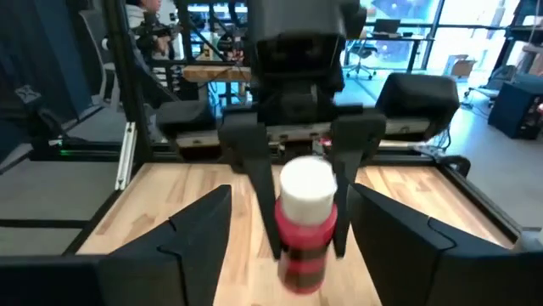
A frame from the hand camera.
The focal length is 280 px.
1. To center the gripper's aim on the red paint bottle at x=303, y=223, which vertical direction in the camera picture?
down
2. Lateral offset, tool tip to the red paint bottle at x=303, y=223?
0.5 cm right
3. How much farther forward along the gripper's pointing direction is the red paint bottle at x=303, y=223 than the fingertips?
1.5 cm
